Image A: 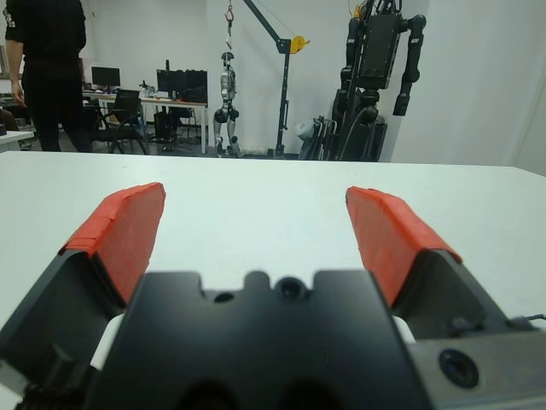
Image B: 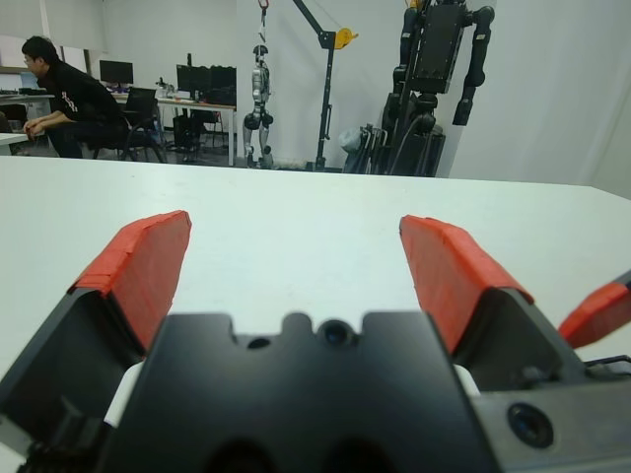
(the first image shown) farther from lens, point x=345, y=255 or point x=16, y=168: Point x=16, y=168.
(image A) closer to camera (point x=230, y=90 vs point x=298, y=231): Point x=298, y=231.
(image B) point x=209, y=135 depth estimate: 441.4 cm.
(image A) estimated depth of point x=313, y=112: 404.7 cm.
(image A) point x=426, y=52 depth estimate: 289.8 cm.
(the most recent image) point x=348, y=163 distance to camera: 423.7 cm.
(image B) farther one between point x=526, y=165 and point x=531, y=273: Point x=526, y=165.
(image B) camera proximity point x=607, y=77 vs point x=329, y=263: Point x=329, y=263.
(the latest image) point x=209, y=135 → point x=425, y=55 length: 307.9 cm.
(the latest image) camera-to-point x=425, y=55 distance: 244.1 cm.
